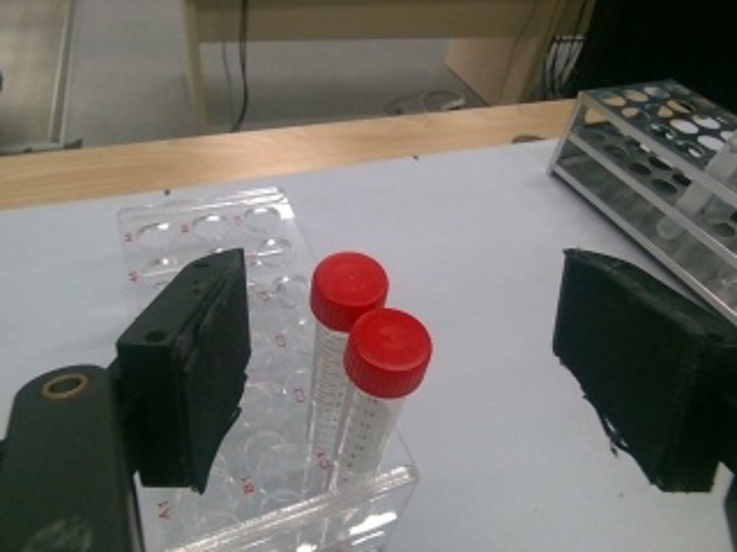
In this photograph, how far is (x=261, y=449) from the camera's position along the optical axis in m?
0.157

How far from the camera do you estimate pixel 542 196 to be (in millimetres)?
402

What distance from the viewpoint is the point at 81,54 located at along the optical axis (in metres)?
1.985

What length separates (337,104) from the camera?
192.3 cm

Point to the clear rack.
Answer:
[210,231]

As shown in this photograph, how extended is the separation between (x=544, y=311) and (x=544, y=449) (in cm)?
9.4

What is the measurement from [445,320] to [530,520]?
0.376 feet

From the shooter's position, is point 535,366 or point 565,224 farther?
point 565,224

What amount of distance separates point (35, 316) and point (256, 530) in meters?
0.200

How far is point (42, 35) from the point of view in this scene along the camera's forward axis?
2049 millimetres

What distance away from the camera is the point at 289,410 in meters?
0.168

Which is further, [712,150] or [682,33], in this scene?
[682,33]

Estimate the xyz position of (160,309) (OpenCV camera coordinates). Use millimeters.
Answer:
(-33, 5, 77)

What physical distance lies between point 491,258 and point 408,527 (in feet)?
0.619

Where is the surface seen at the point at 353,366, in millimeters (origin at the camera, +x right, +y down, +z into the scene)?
(-4, 22, 123)

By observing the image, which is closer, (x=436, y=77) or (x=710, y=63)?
(x=710, y=63)

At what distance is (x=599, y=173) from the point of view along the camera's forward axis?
39.5 centimetres

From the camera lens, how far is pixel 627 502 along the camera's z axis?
0.234m
